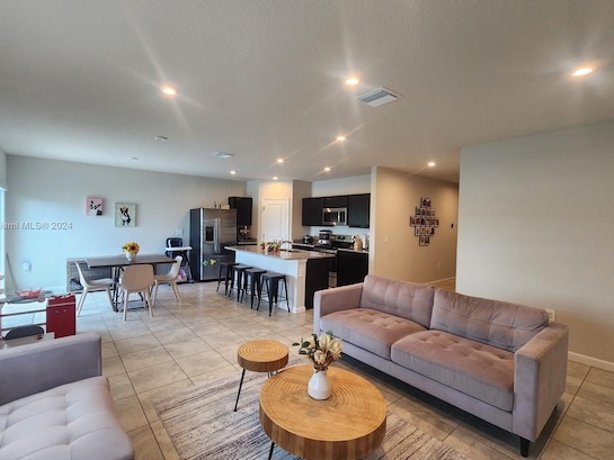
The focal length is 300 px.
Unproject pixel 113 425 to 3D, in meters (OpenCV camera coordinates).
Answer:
(-0.96, 0.97, 1.46)

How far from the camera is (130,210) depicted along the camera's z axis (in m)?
6.67

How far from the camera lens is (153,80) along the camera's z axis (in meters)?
2.33

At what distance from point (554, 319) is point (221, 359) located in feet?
12.8

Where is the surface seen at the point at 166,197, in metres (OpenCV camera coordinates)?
(-3.44, -0.79, 7.17)

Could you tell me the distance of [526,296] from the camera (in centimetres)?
394

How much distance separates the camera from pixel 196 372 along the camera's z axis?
9.68 ft

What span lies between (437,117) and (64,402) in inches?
149

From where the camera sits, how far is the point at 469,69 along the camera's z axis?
7.24ft

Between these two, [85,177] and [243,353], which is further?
[85,177]

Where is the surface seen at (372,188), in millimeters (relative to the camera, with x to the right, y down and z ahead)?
(1264, -825, 6084)

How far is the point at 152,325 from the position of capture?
4.18m

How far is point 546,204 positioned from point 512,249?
0.65 m

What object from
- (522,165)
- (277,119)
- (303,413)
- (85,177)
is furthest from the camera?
(85,177)

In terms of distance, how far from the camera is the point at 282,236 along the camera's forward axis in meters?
8.15

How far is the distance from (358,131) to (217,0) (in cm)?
246

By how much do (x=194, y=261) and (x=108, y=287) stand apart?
269cm

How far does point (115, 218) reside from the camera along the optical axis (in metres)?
6.48

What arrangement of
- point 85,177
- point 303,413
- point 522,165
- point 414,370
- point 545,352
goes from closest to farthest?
point 303,413
point 545,352
point 414,370
point 522,165
point 85,177

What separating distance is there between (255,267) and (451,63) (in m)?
4.62

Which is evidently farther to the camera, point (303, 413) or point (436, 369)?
point (436, 369)

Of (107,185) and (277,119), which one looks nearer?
(277,119)

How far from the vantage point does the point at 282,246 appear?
25.7ft
